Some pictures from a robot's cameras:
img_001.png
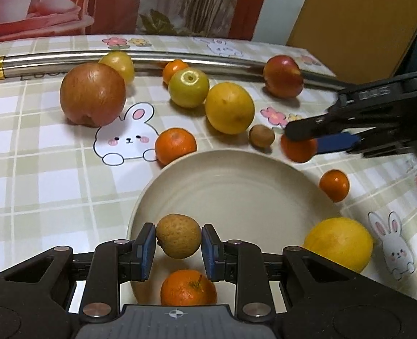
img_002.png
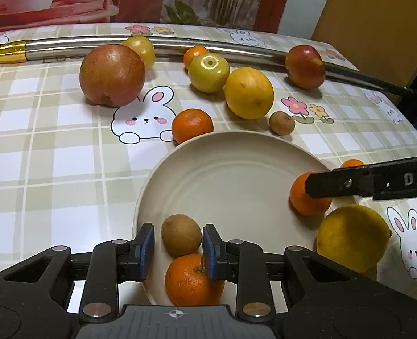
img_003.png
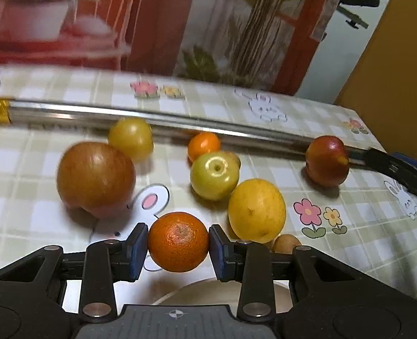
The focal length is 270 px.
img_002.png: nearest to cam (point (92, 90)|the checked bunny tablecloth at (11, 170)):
checked bunny tablecloth at (11, 170)
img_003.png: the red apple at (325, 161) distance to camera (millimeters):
312
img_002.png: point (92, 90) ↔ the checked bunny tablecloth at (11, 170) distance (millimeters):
103
